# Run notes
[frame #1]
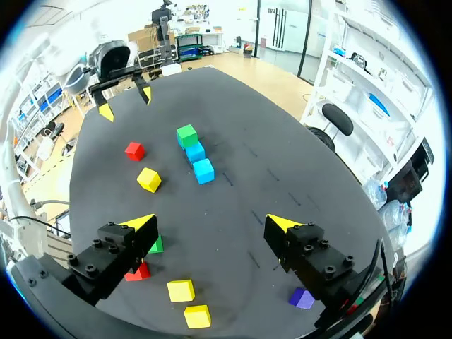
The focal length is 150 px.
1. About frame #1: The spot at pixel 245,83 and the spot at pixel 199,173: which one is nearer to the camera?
the spot at pixel 199,173
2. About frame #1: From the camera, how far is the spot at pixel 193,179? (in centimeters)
approx. 27.7cm
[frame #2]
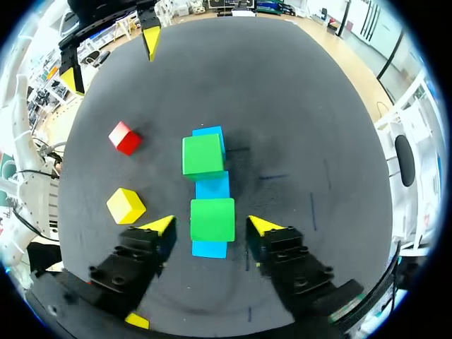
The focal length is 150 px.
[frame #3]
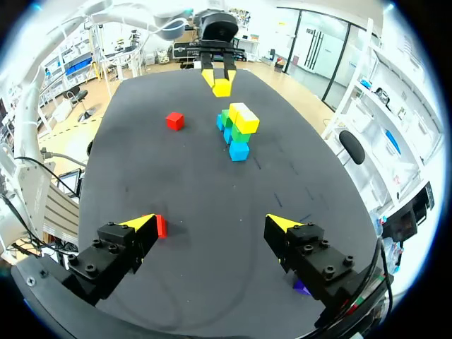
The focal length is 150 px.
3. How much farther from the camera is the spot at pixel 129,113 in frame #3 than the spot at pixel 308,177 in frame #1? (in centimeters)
9.8cm
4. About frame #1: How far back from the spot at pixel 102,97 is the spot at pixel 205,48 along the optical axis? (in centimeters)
approx. 313.2cm
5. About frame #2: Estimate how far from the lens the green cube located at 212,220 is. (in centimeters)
approx. 9.5cm
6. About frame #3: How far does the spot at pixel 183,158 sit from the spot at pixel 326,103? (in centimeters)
approx. 384.7cm
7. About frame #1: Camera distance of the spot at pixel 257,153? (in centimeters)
approx. 31.5cm
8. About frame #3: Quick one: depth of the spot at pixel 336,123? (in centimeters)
approx. 114.4cm
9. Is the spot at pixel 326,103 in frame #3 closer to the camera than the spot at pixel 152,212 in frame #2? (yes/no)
no
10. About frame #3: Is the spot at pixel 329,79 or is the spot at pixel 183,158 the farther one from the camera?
the spot at pixel 329,79
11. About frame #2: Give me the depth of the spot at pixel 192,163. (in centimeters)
approx. 10.9cm
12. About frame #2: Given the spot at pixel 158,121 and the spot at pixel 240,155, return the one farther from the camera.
the spot at pixel 158,121
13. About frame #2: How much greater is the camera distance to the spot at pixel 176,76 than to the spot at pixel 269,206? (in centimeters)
approx. 7.1cm
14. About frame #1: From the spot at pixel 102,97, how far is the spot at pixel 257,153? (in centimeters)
approx. 35.2cm
